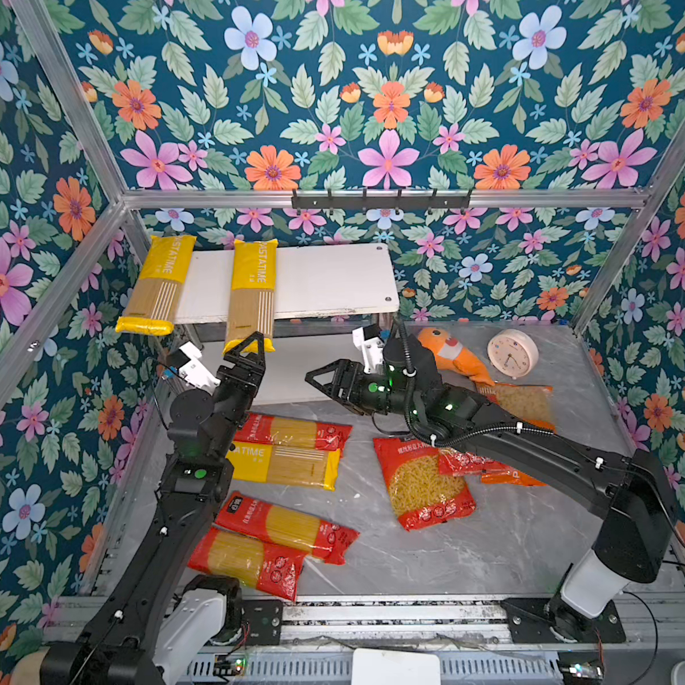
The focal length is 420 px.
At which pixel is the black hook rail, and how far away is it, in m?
(330, 203), 0.935 m
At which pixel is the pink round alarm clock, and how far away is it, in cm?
(512, 353), 106.5 cm
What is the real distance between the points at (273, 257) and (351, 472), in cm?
49.9
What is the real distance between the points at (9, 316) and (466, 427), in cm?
74.2
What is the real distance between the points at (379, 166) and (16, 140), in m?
0.649
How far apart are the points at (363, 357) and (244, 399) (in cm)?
20.1
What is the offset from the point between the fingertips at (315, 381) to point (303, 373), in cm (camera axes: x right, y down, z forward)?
-1.8, -1.5, -2.8
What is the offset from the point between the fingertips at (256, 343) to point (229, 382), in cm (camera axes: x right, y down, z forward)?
-2.2, 6.3, -7.8
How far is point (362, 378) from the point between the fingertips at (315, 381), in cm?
10.4
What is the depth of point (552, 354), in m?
1.161
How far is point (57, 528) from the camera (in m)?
0.795
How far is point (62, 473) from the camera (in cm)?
81.5
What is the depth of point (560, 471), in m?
0.485
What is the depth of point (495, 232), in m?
1.039
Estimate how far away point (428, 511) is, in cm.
84.6
